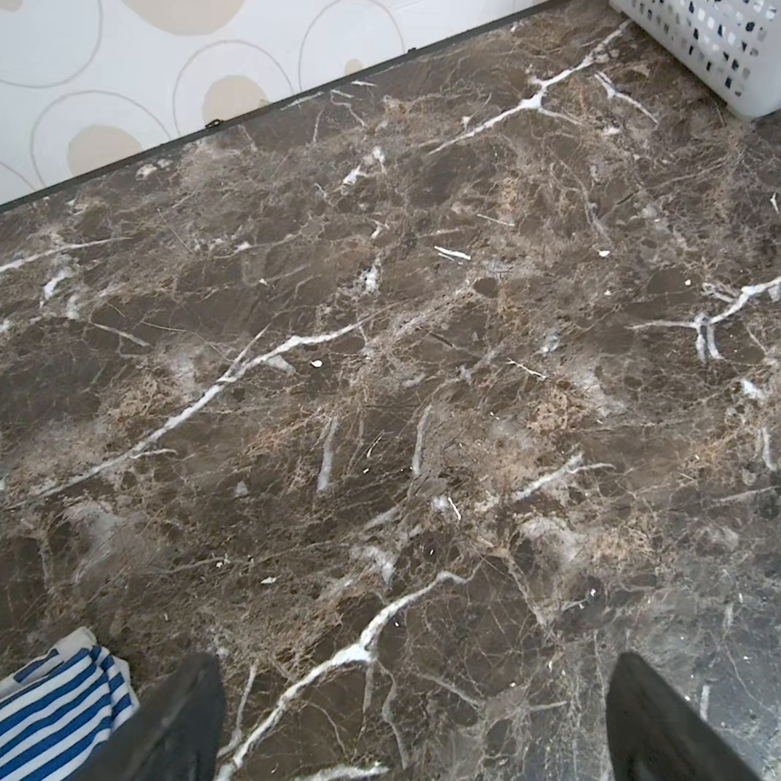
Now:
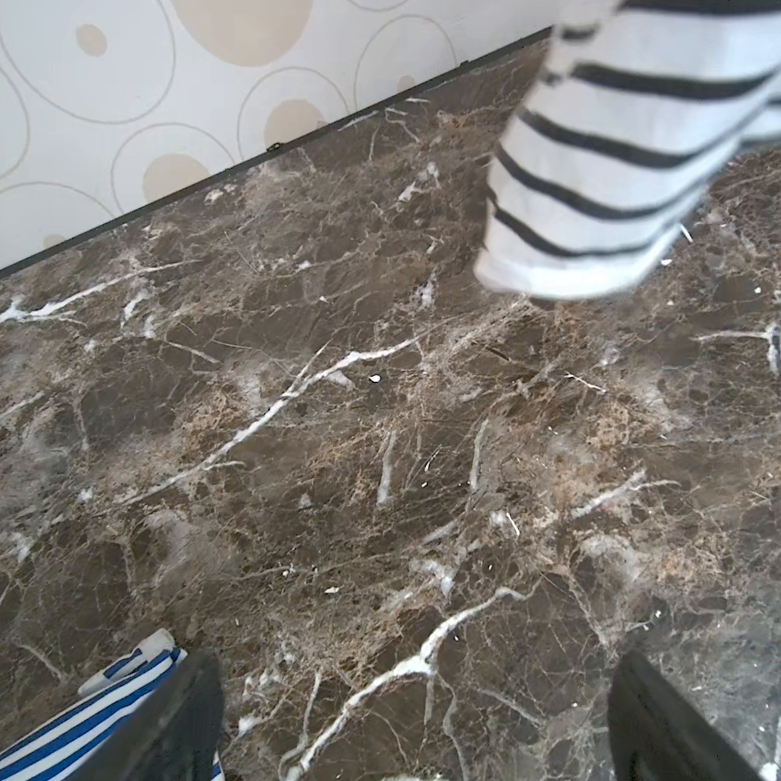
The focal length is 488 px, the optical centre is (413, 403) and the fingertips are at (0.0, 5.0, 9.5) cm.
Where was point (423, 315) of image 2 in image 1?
[366, 300]
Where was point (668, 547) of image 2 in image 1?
[603, 528]
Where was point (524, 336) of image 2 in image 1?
[468, 322]
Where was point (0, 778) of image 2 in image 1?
out of view
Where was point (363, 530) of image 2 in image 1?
[302, 518]
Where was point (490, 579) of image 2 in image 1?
[432, 564]
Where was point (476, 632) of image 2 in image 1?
[416, 617]
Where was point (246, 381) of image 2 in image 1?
[180, 365]
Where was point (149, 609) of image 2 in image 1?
[68, 607]
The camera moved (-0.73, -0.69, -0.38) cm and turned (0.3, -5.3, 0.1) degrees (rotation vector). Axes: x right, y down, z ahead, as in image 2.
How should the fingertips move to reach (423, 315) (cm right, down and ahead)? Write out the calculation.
In image 1: (366, 300)
Lens distortion: small, but non-square pixels can throw off triangulation
Depth by eye: about 32.7 cm
Right of the camera: about 0.6 cm
Down from the camera: about -5.5 cm
Offset = (right, down, depth) - fingertips = (0.6, -5.5, 32.7) - (0.0, 5.0, 9.5) = (0.6, -10.5, 23.2) cm
If I closed now, would that point be between the fingertips? no
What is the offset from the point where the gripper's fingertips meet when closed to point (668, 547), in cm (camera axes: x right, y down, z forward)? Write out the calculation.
In image 1: (603, 528)
Lens distortion: small
Corrected for the turn = (603, 528) rotated by (-0.3, 5.3, -0.1) degrees = (658, 536)
Parallax in y = 536 - 547 = -11 px
Pixels from centre = 536 - 403 = 133 px
Depth = (focal length * move down - pixels from centre * move ahead) / parallax = (488 * (-0.69) - 133 * (-0.38)) / (-11) = (-336.72 - (-50.54)) / (-11) = -286.18 / (-11) = 26.0 cm
Right of the camera: about 13.6 cm
Down from the camera: about 7.2 cm
Offset = (right, down, depth) - fingertips = (13.6, 7.2, 26.0) - (0.0, 5.0, 9.5) = (13.6, 2.2, 16.5) cm
If I closed now, would that point be between the fingertips? no
